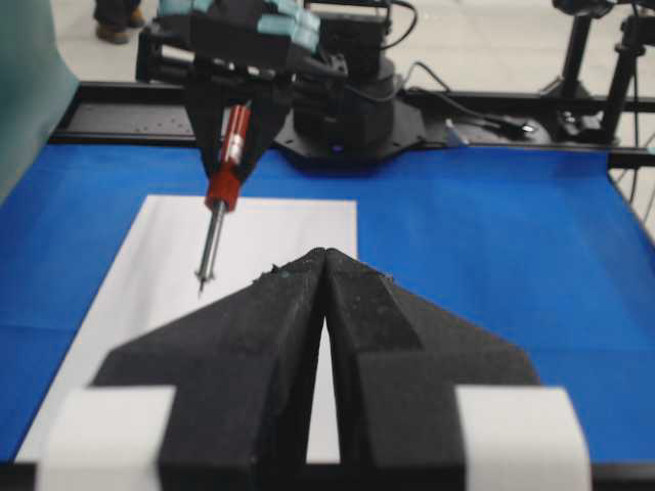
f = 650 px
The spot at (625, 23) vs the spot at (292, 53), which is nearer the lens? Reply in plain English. The spot at (292, 53) is nearer.
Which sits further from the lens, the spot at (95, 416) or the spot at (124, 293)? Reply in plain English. The spot at (124, 293) sits farther back.
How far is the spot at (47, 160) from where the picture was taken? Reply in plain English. Estimated at 698 mm.
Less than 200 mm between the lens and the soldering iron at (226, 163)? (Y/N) N.
